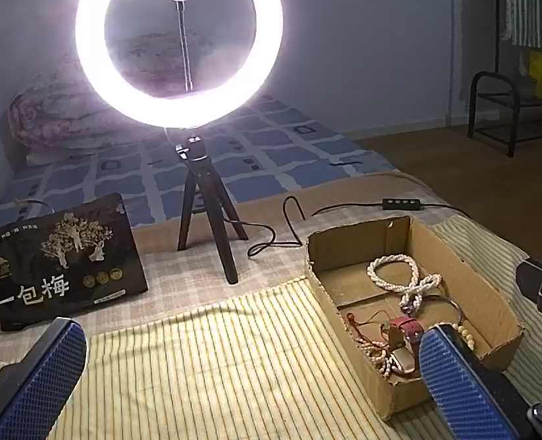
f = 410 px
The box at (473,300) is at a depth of 43 cm.
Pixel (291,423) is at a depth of 35 cm.
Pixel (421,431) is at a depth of 32 cm.
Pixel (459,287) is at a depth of 46 cm.
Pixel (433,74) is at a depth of 205 cm.
